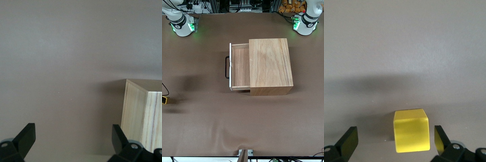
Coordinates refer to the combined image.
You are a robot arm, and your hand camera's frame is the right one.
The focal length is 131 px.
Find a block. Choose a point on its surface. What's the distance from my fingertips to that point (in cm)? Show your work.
Where the fingertips would meet: pixel (396, 128), depth ≈ 16.4 cm
Block: pixel (411, 130), depth ≈ 18.3 cm
Ahead = object depth − fingertip depth = 18.3 − 16.4 = 1.9 cm
Right of the fingertips ≈ 1.9 cm
Down from the fingertips ≈ 1.0 cm
Straight-line distance = √(ahead² + right² + down²) = √(1.9² + 1.9² + 1.0²) = 2.9 cm
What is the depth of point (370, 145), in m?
0.228
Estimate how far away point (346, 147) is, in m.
0.121
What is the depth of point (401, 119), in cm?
18.6
